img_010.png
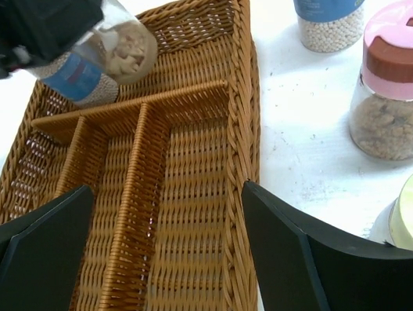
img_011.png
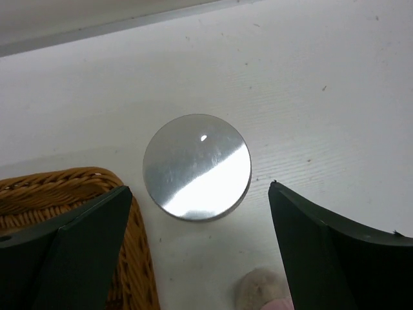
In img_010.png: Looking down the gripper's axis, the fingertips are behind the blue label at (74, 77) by 0.208 metres.
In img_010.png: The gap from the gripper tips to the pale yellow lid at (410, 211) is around 0.105 metres.
